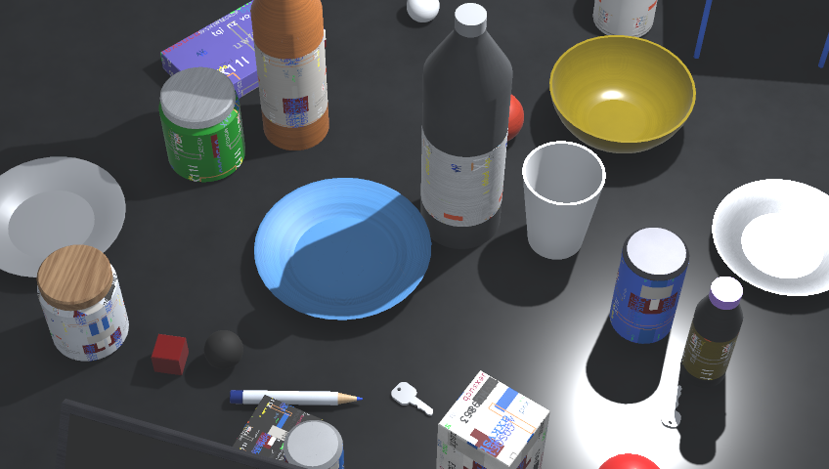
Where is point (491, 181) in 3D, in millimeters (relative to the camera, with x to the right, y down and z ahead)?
(79, -55, 1538)

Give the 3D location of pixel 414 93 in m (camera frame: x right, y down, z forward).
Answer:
(0.001, -0.167, 1.753)

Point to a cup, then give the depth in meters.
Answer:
(563,184), 1.603 meters

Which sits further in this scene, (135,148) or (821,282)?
(135,148)

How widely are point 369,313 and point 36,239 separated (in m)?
0.379

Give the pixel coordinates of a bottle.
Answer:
(713, 334)

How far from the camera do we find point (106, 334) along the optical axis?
149.6 cm

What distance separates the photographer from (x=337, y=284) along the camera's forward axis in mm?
1581

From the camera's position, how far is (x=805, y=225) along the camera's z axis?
1.633 meters

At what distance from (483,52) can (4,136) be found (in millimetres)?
616

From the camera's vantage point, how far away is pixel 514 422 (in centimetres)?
127.5

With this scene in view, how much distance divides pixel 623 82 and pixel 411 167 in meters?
0.277

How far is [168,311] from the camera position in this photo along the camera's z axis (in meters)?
1.563

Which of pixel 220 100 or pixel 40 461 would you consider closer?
pixel 40 461

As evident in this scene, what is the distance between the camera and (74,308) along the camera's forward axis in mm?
1448

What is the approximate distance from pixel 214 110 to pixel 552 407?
47.8cm

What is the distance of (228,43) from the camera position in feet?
5.771

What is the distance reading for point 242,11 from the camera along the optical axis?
179.2 centimetres

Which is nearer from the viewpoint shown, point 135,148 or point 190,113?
point 190,113
